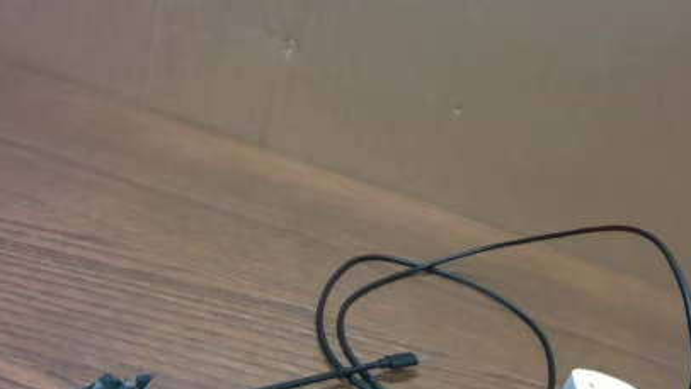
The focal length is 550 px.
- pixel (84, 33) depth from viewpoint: 65.1 cm.
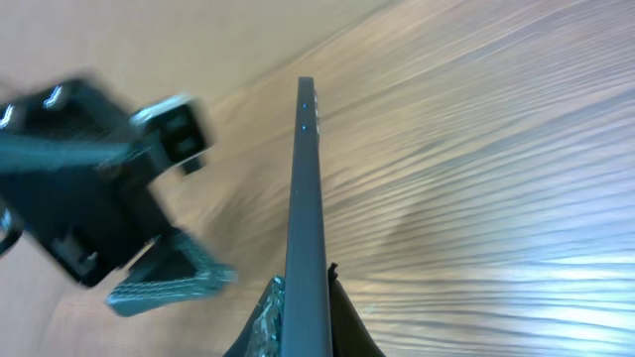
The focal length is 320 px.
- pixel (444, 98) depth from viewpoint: 32.4 cm.
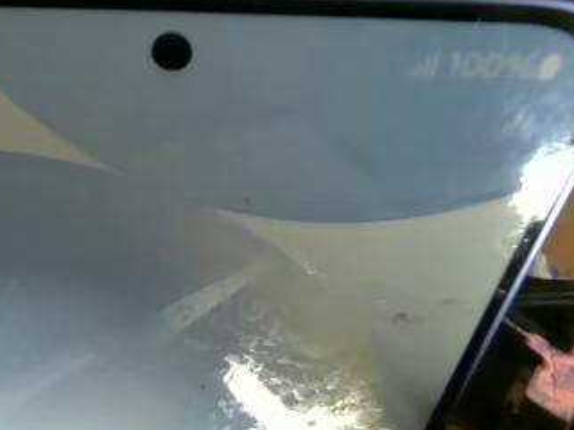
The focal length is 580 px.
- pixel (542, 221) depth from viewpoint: 6.9 cm.
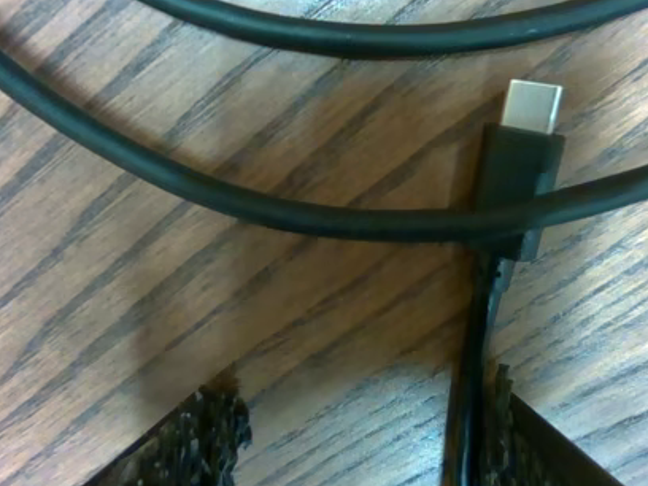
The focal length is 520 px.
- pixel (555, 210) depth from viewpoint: 7.7 cm.
